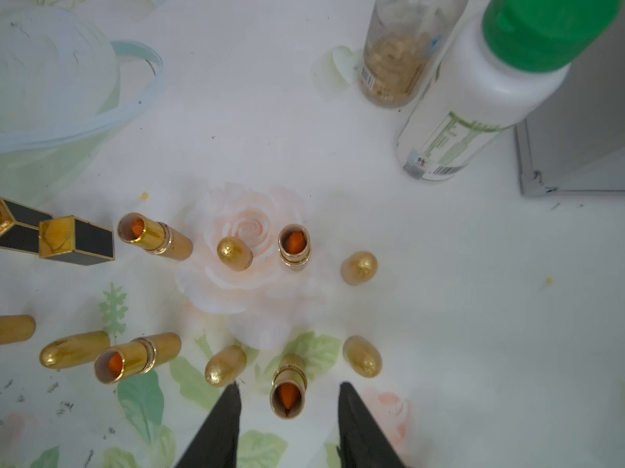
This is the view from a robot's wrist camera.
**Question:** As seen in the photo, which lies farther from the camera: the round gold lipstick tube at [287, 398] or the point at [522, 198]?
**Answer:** The point at [522, 198]

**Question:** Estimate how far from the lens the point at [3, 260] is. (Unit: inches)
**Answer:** Approx. 7.2in

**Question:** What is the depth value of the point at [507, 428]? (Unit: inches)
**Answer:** Approx. 6.9in

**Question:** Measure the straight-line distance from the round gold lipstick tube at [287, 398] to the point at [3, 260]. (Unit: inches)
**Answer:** Approx. 9.7in

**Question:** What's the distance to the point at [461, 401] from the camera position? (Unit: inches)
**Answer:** Approx. 7.0in

